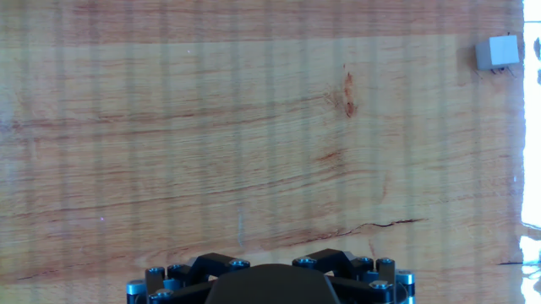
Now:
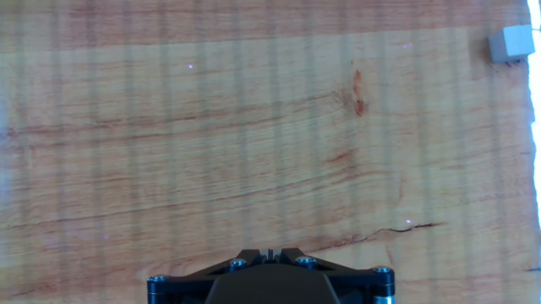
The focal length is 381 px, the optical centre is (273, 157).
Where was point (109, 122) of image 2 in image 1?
[110, 117]
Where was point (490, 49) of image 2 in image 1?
[476, 57]
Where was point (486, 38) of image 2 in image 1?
[473, 46]
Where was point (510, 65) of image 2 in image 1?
[494, 72]
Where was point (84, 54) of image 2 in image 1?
[87, 51]
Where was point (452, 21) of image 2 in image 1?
[441, 28]
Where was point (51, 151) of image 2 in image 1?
[54, 144]
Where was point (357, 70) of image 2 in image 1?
[349, 73]
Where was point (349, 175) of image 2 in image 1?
[337, 173]
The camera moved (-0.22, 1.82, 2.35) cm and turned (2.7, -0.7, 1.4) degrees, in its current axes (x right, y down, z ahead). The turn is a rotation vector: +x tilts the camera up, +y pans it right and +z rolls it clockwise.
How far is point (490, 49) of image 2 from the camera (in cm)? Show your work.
In image 1: (476, 57)
Lens distortion: small
Without the rotation = (476, 57) rotated by (-2.7, 0.7, -1.4) degrees = (477, 70)
Parallax in y = 70 - 49 = 21 px
Pixels from centre = 70 - 157 = -87 px
Depth = (focal length · move down - pixels from centre · move ahead) / parallax = (381 · 1.82 - (-87) · 2.35) / 21 = (693.42 - (-204.45)) / 21 = 897.87 / 21 = 42.8 cm
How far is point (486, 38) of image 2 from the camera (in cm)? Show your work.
In image 1: (473, 46)
Lens distortion: small
Without the rotation = (473, 46) rotated by (-2.7, 0.7, -1.4) degrees = (474, 60)
Parallax in y = 60 - 38 = 22 px
Pixels from centre = 60 - 157 = -97 px
Depth = (focal length · move down - pixels from centre · move ahead) / parallax = (381 · 1.82 - (-97) · 2.35) / 22 = (693.42 - (-227.95)) / 22 = 921.37 / 22 = 41.9 cm
